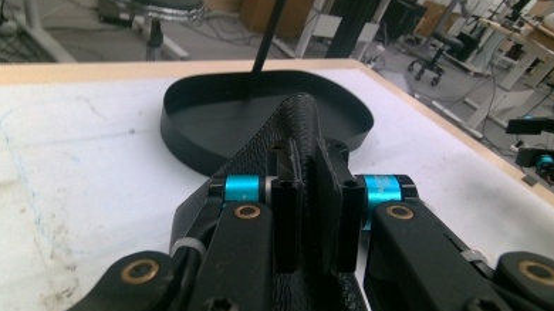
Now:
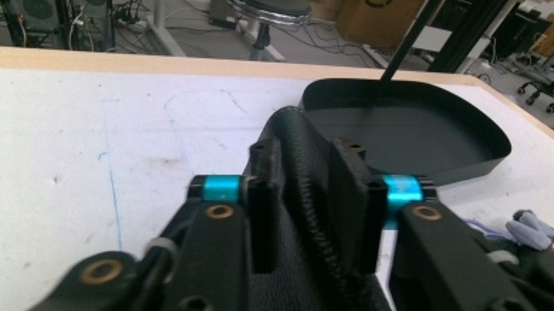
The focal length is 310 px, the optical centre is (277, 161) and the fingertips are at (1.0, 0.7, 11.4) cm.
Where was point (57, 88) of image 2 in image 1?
out of view
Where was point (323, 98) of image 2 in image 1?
[193, 95]
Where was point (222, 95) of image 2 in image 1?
[77, 104]
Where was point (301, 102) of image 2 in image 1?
[164, 103]
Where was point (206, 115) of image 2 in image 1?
[55, 127]
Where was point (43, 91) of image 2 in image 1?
out of view
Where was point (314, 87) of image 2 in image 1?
[180, 85]
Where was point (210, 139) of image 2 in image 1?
[59, 153]
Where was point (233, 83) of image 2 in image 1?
[93, 88]
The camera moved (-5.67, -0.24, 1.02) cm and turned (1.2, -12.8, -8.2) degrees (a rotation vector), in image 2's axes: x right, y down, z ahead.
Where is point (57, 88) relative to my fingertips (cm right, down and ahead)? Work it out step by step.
In image 1: out of view, so can't triangulate
Depth ≈ 26.4 cm
Right of the camera ≈ -19.0 cm
Down from the camera ≈ -6.3 cm
Offset = (right, down, depth) − fingertips = (-19.0, -6.3, 26.4) − (1.0, 0.7, 11.4) = (-20.0, -7.0, 15.0) cm
Between the fingers? no
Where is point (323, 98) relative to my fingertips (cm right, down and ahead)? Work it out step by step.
In image 1: (193, 95)
Lens distortion: small
Corrected for the turn = (193, 95) rotated by (-1.2, 12.8, 8.2) degrees = (274, 98)
Shift in x = 274 − 323 = -49 px
Pixels from centre = 274 − 277 = -3 px
Depth = (focal length × move right − pixels from centre × move ahead) / shift = (310 × (-5.67) − (-3) × 1.02) / (-49) = (-1757.7 − (-3.06)) / (-49) = -1754.64 / (-49) = 35.8 cm
Right of the camera = (x − centre x) × depth / focal length = (323 − 277) × 35.8 / 310 = 5.3 cm
Down from the camera = (y − centre y) × depth / focal length = (98 − 161) × 35.8 / 310 = -7.3 cm
Offset = (right, down, depth) − fingertips = (5.3, -7.3, 35.8) − (1.0, 0.7, 11.4) = (4.3, -8.0, 24.4) cm
Between the fingers? no
